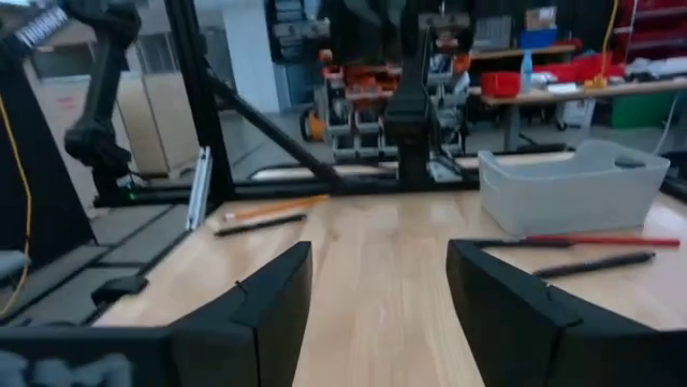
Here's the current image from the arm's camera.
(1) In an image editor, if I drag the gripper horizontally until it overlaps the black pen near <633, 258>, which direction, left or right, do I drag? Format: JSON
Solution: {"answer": "right"}
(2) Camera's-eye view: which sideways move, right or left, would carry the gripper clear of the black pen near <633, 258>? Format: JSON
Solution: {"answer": "left"}
